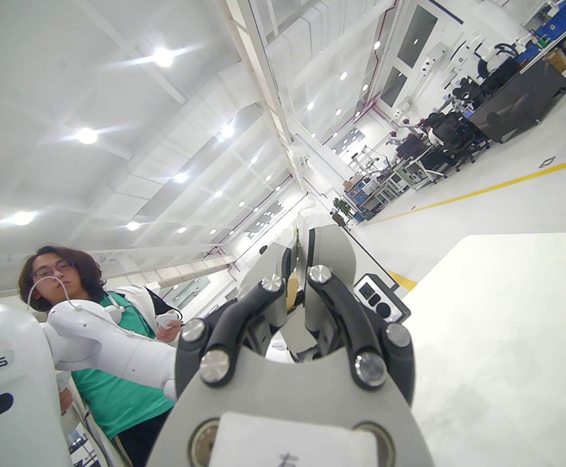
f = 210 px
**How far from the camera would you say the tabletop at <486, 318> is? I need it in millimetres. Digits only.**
320

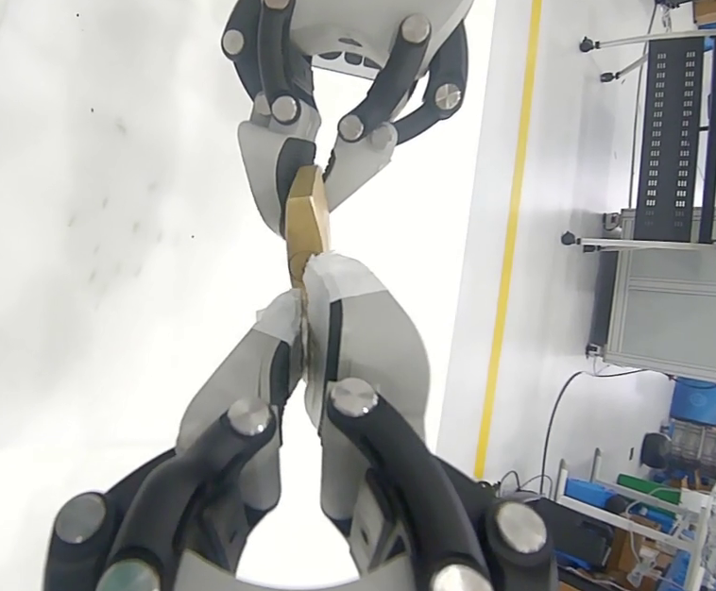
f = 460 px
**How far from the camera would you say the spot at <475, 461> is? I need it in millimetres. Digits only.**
2189

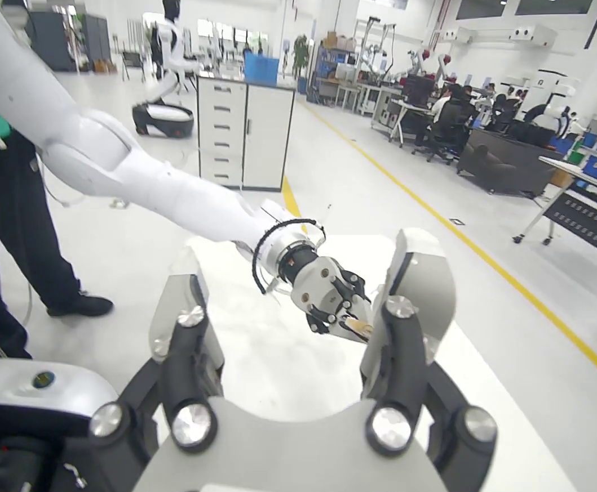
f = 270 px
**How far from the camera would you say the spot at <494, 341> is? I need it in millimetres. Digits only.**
1513

